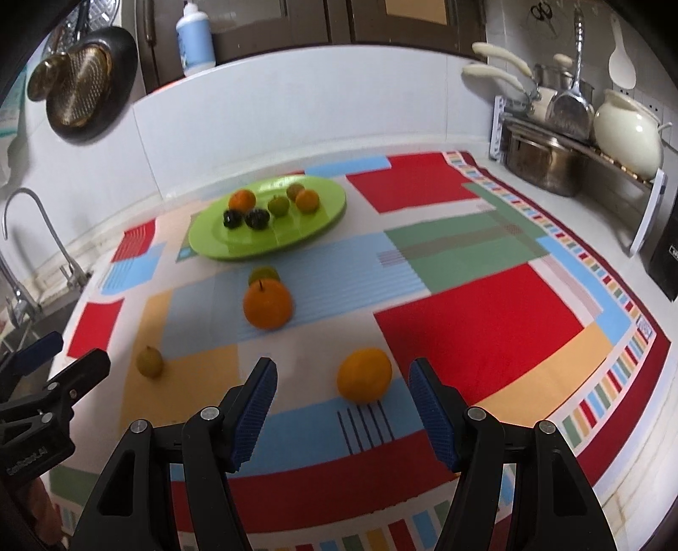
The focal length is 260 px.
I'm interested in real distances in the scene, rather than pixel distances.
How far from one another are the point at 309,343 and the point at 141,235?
405mm

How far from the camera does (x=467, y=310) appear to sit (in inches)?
7.95

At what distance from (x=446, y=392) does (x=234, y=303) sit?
20.5cm

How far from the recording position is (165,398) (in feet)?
0.53

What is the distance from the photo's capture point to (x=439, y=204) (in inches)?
13.22

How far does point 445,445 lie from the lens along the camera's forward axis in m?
0.07

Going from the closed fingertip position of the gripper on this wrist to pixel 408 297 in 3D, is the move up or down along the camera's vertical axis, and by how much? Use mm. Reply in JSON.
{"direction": "up", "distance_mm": 31}

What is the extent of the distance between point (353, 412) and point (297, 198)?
0.868ft

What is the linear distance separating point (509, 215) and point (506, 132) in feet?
0.94

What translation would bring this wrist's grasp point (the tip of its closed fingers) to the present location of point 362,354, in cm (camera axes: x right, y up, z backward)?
(1.1, -0.2, -2.5)

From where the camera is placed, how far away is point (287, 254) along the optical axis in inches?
10.95

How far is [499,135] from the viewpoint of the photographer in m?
0.44

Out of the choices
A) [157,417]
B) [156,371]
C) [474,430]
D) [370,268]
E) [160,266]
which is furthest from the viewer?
[160,266]

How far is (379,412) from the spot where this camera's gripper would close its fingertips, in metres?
0.05

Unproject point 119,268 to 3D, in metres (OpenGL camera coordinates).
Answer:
(-0.360, 0.037, -0.305)

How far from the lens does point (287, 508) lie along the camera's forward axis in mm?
110

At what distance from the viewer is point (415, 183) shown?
1.271 ft

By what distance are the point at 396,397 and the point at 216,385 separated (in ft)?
0.43

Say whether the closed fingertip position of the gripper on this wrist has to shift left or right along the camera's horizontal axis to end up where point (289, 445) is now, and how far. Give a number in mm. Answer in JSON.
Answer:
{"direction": "left", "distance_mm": 35}

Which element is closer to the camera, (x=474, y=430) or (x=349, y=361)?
(x=474, y=430)

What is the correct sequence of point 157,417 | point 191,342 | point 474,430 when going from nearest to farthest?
point 474,430, point 157,417, point 191,342

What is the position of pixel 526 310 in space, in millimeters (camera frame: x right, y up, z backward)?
(166, -17, -193)

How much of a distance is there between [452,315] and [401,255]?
0.09m

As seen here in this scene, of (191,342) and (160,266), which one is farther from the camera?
(160,266)

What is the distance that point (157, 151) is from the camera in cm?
32.3

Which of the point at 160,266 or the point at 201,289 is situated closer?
the point at 201,289

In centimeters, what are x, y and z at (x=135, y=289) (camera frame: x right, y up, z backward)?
(-27.8, 0.3, -26.8)
